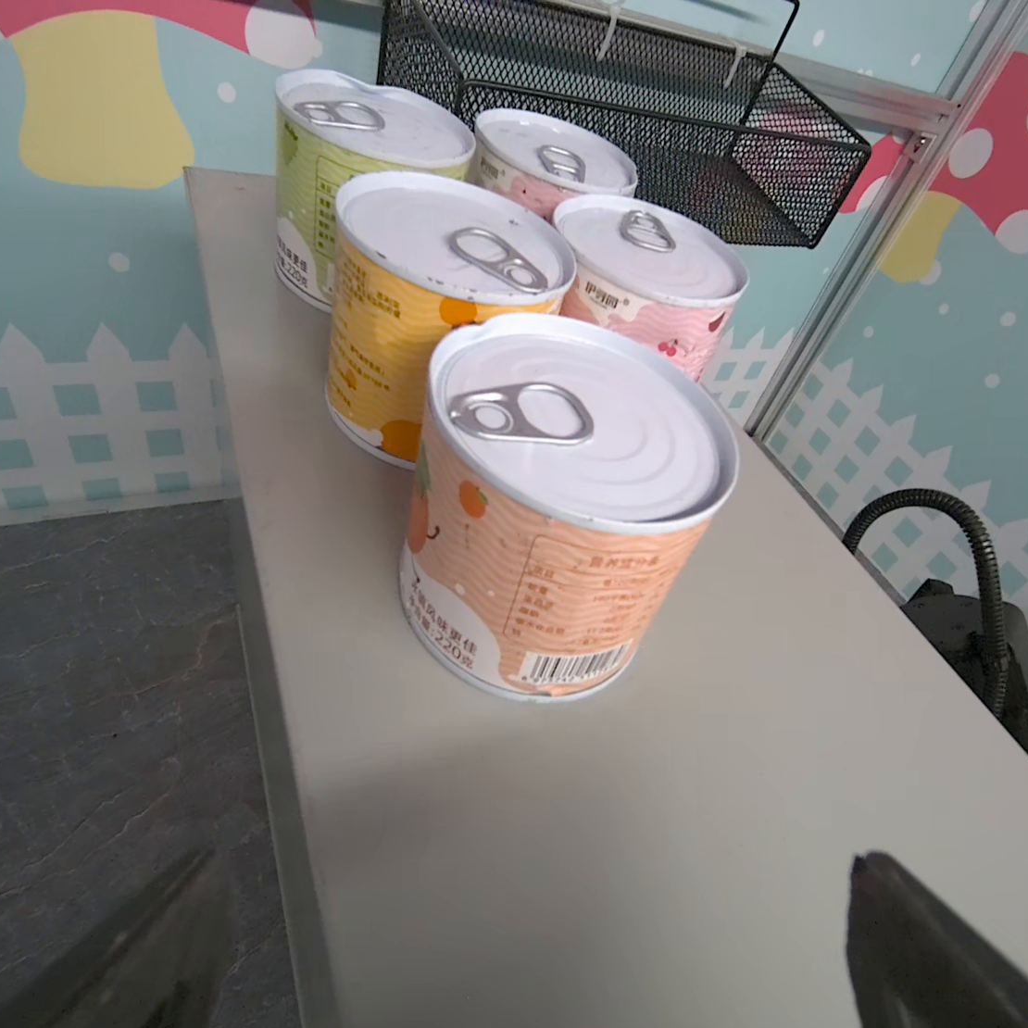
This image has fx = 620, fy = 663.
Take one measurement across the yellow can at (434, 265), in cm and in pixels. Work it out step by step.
Real span ≈ 8.3 cm
Edge pixels: (327, 382), (498, 196)
Span in the image = √((498 − 327)² + (382 − 196)²) = 253 px
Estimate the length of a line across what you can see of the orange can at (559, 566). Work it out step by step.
Real span ≈ 9.5 cm
Edge pixels: (538, 700), (599, 328)
Span in the image = √((599 − 538)² + (700 − 328)²) = 377 px
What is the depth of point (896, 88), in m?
0.673
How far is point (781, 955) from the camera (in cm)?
13.8
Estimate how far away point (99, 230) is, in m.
0.468
